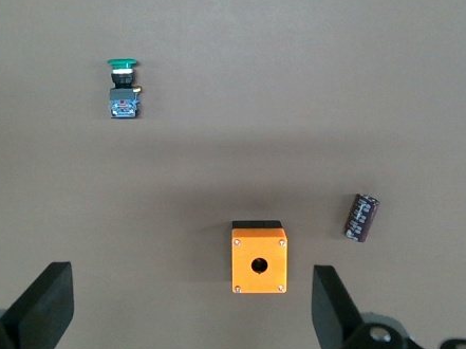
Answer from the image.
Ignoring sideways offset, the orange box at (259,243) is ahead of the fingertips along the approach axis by 36.0cm.
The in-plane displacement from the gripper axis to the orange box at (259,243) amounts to 6.1cm right and 13.7cm down.
